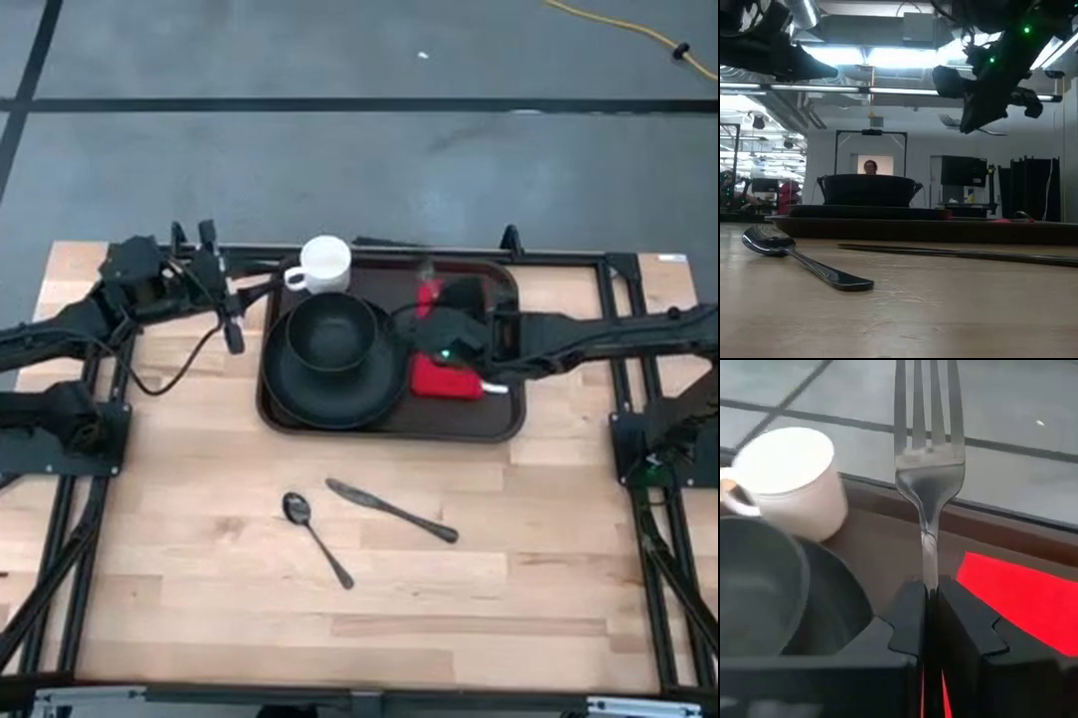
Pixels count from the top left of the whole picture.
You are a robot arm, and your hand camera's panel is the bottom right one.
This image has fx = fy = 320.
Which object lies further away from the lens, the fork at <926, 455> or the spot at pixel <1054, 553>?
A: the fork at <926, 455>
B: the spot at pixel <1054, 553>
B
I'd like to know which is nearer the camera: the spot at pixel <749, 474> or the spot at pixel <877, 385>.
A: the spot at pixel <877, 385>
B: the spot at pixel <749, 474>
B
how far away is the spot at pixel <873, 424> from the camera in this shot
A: 1961 mm
B: 5955 mm
C: 3418 mm
A
Estimate how far from the lens the spot at pixel <965, 533> is.
A: 204 mm
B: 330 mm
B
How much distance lies between the fork at <926, 455> and the spot at pixel <1054, 553>, point to point?
A: 115 mm
B: 238 mm
C: 492 mm
D: 55 mm
B
